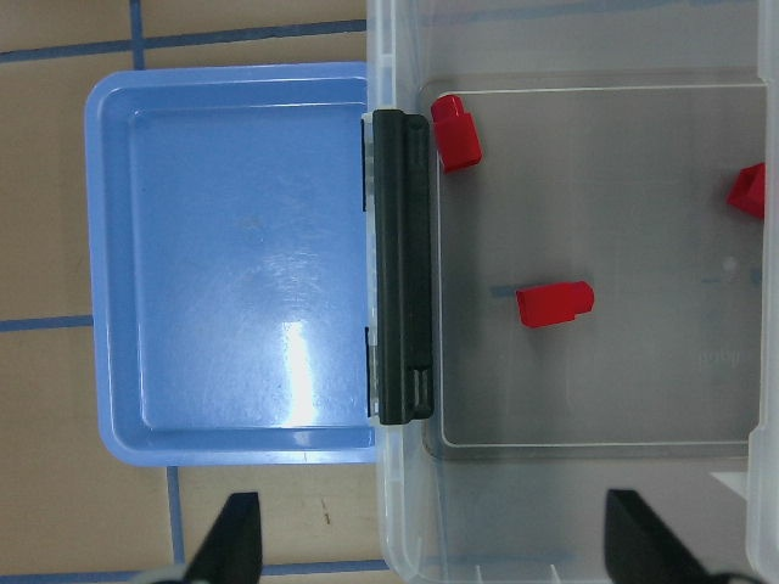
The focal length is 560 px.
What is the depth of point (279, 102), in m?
0.49
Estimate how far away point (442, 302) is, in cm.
49.5
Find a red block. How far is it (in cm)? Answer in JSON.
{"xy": [458, 145], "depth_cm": 45.5}
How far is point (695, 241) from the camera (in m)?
0.48
